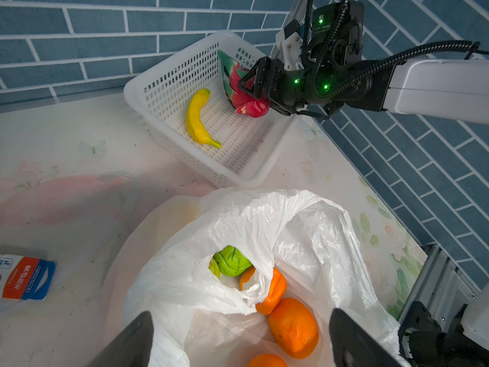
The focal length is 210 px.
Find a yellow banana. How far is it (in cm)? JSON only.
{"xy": [197, 120], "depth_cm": 43.6}
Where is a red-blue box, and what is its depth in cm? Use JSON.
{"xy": [17, 279], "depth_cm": 25.8}
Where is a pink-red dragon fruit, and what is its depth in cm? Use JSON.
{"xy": [240, 95], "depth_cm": 41.2}
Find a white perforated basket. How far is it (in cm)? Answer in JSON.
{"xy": [157, 85], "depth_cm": 37.8}
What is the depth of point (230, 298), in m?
0.20
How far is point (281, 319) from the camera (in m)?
0.31
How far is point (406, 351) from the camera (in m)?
0.40
